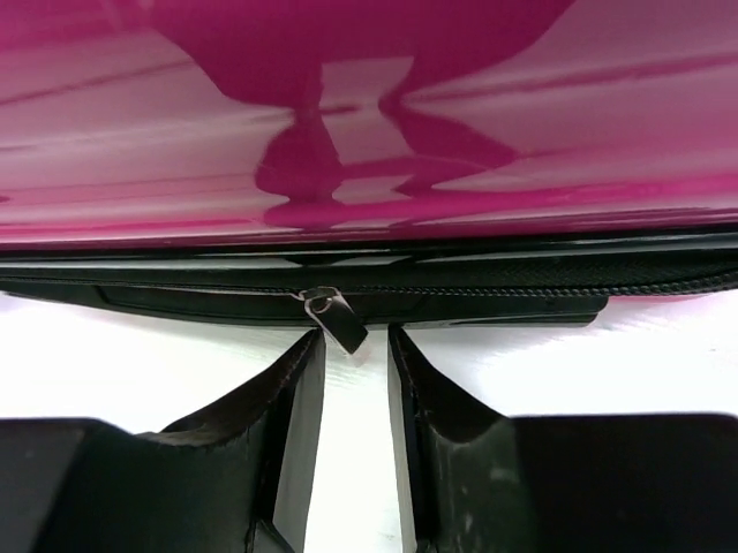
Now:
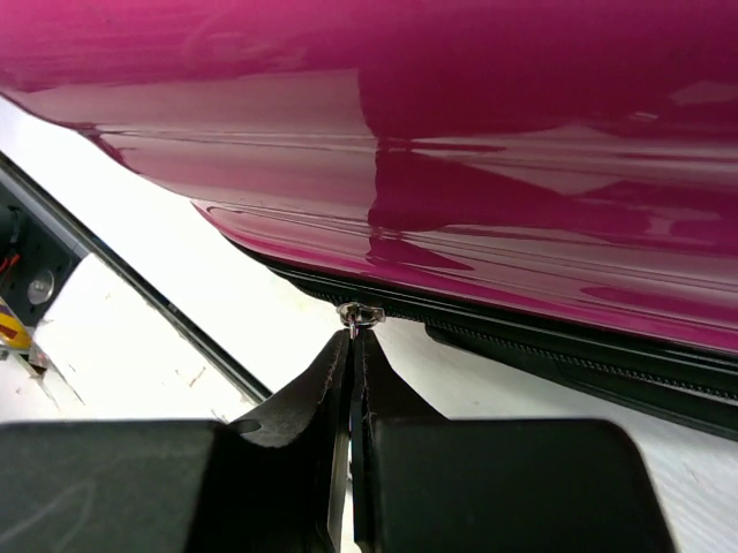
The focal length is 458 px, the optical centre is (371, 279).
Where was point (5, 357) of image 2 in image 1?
out of view
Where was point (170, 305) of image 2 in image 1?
out of view
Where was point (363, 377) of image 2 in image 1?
on the gripper
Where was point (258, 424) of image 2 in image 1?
on the gripper
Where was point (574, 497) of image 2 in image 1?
on the gripper
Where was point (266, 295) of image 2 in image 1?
out of view
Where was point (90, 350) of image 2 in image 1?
out of view
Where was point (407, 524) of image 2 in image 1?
on the gripper
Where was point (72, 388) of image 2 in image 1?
out of view
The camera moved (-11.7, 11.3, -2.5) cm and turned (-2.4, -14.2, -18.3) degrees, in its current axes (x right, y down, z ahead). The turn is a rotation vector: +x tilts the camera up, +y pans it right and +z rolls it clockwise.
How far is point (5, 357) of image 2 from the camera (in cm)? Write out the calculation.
In image 1: out of view, so can't triangulate
Estimated depth ≈ 37.8 cm
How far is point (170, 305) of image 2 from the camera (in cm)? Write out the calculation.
In image 1: out of view, so can't triangulate
Estimated depth ≈ 32.9 cm
